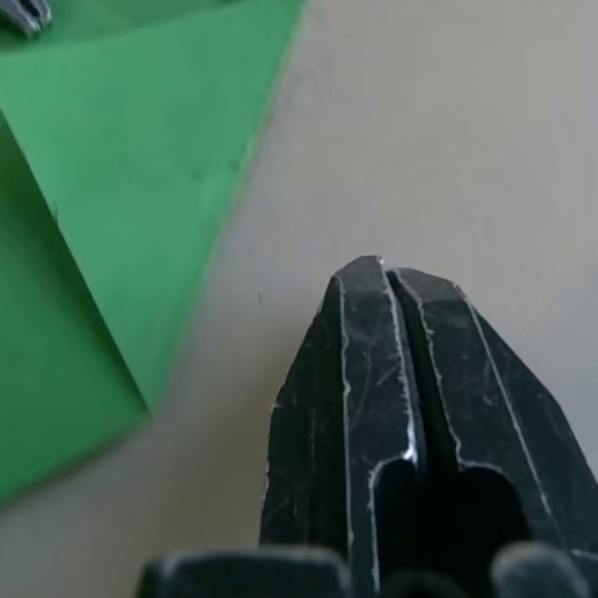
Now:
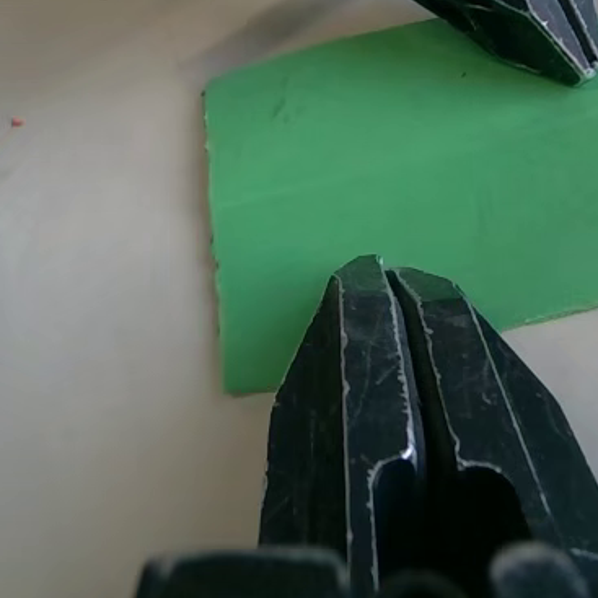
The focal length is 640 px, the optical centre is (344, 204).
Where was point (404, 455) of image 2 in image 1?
on the gripper
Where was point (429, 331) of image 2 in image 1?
on the gripper
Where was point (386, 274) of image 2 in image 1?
on the gripper
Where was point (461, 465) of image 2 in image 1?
on the gripper
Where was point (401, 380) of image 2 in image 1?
on the gripper
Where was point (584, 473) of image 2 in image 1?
on the gripper
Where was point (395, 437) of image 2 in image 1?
on the gripper
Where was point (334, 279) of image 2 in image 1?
on the gripper
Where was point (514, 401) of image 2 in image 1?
on the gripper
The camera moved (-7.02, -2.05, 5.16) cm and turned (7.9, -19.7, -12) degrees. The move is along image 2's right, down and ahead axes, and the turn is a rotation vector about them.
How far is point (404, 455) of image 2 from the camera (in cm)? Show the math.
Match in image 1: it moves with the camera, so can't triangulate
Depth by eye ≈ 5.9 cm
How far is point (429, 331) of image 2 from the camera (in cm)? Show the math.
Match in image 1: it moves with the camera, so can't triangulate
Depth by eye ≈ 7.2 cm
